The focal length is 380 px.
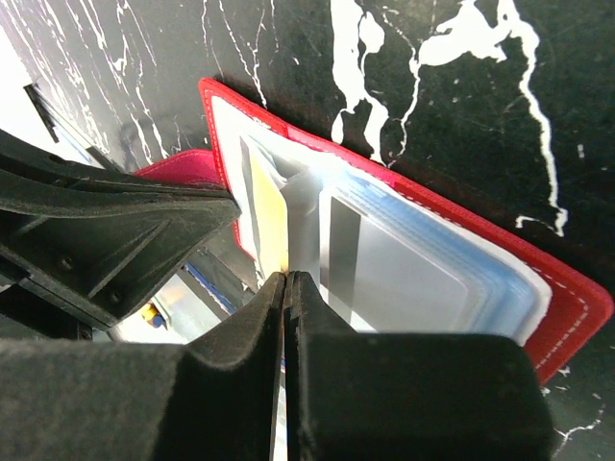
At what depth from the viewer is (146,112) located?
0.790ft

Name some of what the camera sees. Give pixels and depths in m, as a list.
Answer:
- holder [577, 312]: 0.083 m

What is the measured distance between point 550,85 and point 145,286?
180mm

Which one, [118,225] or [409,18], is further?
[118,225]

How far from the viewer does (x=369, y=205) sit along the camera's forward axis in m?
0.109

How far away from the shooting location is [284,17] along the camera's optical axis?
4.35 inches

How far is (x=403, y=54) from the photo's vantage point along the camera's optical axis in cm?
8.9

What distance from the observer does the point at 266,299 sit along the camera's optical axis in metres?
0.107

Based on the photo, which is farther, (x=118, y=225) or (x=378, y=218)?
(x=118, y=225)

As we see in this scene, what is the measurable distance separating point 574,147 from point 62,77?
0.438 meters

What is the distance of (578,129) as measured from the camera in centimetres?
7.0

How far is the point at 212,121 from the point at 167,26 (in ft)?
0.154

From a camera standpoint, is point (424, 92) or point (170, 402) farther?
point (424, 92)

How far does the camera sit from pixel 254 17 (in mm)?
120

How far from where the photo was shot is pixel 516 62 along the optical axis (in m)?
0.072

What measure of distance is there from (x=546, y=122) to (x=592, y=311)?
42 mm

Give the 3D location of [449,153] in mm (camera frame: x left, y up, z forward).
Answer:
(-35, 20, 93)

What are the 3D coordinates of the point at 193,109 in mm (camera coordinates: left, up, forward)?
(57, 62, 187)
